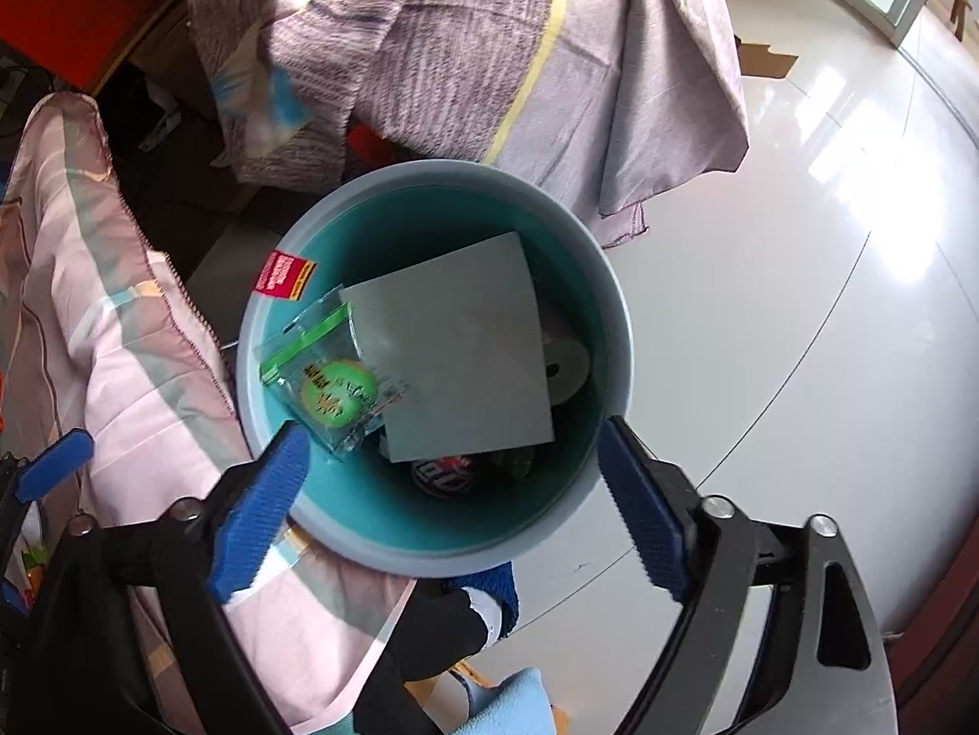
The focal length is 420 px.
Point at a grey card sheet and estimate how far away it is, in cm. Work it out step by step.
Pixel: (461, 346)
Edges: (429, 261), (484, 451)
Span in the image = sqrt((484 - 429)^2 + (451 - 261)^2) = 198 px
True span ≈ 12.5 cm
Depth = focal length * true span / span in the image = 420 * 12.5 / 198 = 26.5 cm
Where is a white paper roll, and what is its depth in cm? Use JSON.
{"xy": [569, 366], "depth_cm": 26.3}
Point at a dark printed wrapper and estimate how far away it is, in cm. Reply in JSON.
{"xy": [444, 475], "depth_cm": 29.3}
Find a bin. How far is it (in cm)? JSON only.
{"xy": [271, 285], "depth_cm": 25.5}
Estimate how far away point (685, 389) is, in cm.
56.9
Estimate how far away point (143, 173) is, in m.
0.50
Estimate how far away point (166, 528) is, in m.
0.06
